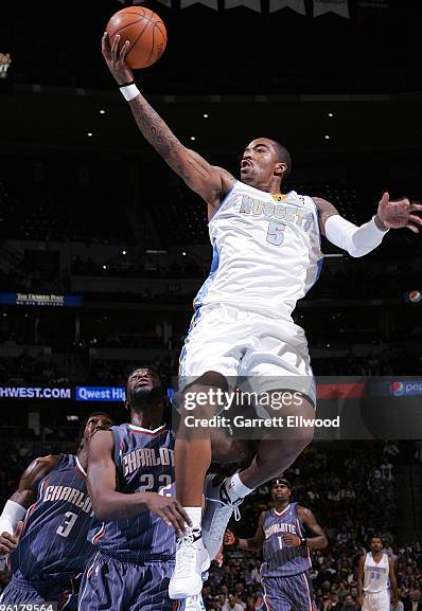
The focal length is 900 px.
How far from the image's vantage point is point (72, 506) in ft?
19.9

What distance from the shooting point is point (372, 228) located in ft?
14.8

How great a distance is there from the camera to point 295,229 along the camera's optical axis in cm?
482

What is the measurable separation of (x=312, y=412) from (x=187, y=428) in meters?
0.64

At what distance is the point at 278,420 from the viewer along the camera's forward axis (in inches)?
172

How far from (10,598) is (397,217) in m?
3.71

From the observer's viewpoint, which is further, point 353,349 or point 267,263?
point 353,349

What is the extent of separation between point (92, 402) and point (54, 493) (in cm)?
2152

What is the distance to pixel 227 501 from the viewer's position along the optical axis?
4.78 meters

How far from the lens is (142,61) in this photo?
15.4ft

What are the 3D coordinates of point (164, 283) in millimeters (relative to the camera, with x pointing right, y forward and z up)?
(-1500, 29408, 724)

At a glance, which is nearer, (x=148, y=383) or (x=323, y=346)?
(x=148, y=383)

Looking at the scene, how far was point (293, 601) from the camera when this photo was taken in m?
9.60

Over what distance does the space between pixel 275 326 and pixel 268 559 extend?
6.03 meters

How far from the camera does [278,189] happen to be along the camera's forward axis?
16.6 ft

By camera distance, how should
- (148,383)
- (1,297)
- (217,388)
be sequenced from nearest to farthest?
(217,388) < (148,383) < (1,297)

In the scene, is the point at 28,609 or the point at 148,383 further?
the point at 28,609

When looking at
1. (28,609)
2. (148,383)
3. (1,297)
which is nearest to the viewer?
(148,383)

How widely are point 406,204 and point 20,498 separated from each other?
3.45 meters

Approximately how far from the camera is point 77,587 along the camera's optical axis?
620cm

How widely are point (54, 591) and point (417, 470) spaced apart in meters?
16.2

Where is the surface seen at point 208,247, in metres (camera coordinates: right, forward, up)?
(-0.09, 29.71, 1.92)

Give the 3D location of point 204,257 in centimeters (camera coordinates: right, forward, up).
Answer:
(-22, 2941, 155)
